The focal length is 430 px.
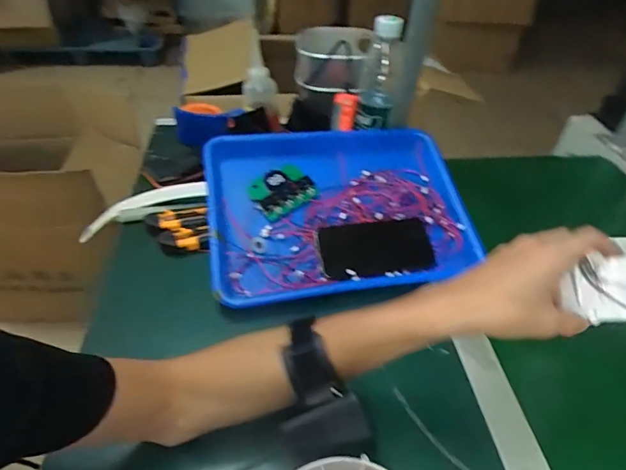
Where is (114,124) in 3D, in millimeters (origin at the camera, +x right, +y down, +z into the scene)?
(-584, -324, 1266)

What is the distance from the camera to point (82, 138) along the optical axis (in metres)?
1.297

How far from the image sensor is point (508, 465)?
0.369 metres

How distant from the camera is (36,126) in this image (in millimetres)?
1308

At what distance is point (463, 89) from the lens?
1.070 m

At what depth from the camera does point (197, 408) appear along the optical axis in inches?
13.13

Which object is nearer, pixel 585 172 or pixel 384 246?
pixel 384 246

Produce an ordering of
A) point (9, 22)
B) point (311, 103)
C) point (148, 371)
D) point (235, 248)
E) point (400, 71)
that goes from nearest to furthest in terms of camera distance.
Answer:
point (148, 371), point (235, 248), point (400, 71), point (311, 103), point (9, 22)

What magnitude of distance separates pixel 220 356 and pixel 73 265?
939mm

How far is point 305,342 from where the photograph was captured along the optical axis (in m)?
0.342

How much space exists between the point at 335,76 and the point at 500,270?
0.447 m

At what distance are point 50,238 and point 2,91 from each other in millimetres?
535

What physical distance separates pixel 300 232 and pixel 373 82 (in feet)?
0.936

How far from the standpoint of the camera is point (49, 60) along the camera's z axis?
236.5 centimetres

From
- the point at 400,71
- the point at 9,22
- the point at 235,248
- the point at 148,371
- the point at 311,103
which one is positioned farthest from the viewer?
the point at 9,22

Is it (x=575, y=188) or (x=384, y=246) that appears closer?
(x=384, y=246)

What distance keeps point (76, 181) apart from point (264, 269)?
0.653m

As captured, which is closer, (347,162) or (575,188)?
(347,162)

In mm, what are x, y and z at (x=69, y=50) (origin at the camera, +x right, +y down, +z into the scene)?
(-1346, -1021, 2377)

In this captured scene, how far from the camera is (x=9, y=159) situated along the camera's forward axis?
1.335 meters

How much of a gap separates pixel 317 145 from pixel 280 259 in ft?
0.617

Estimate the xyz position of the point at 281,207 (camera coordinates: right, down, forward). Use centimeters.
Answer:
(-4.1, -3.5, 55.9)

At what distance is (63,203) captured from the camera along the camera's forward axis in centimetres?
99.0
